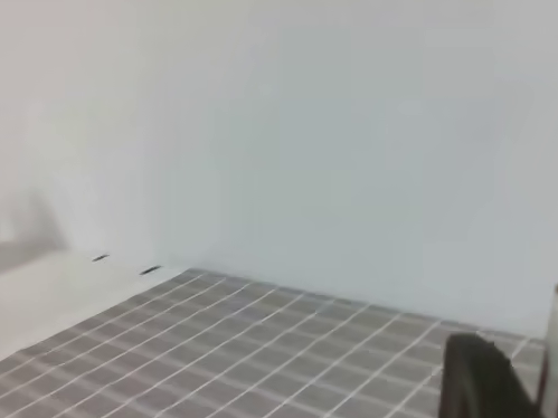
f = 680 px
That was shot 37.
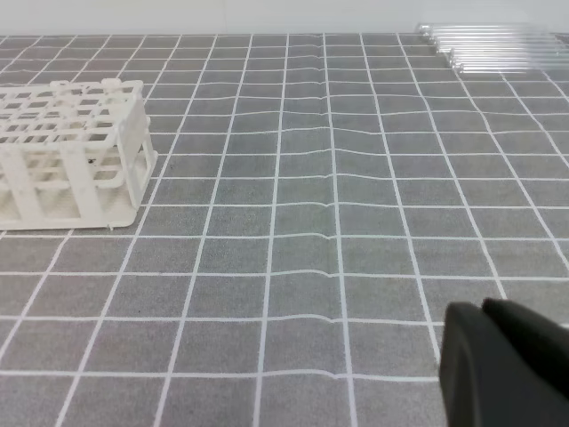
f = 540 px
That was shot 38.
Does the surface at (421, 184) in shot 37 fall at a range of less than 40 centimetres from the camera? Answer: Nope
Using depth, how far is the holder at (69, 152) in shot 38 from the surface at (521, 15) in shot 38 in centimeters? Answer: 63.0 centimetres
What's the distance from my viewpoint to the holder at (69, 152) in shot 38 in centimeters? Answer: 34.4 centimetres
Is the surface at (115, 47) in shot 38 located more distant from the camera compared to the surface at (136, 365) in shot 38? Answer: Yep
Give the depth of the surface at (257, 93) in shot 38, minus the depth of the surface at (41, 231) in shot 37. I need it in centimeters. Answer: -74.7 centimetres
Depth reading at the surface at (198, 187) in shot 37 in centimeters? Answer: 95.4 centimetres
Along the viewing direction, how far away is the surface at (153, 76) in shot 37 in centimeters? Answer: 94.3 centimetres
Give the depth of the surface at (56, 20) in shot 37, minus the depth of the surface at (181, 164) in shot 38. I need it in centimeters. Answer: 60.3 centimetres
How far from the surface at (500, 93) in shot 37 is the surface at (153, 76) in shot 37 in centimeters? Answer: 49.4 centimetres
